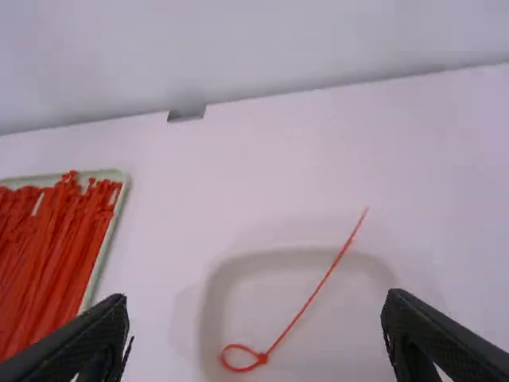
Sideways direction to move the gripper toward the white bowl at pixel (238, 278)?
A: left
B: right
A
Picture-wise, is the white bowl at pixel (238, 278) up or down from the pale green tray at pixel (117, 178)?
A: down
B: up
A
Moving the pale green tray at pixel (117, 178) horizontally to reach the white bowl at pixel (238, 278): right or left?
A: left
B: right
B
Along the gripper's pointing axis, does a displacement of 220 millimetres leave the fingertips short of the plane level with the pale green tray at pixel (117, 178)?
A: Yes
B: No
A
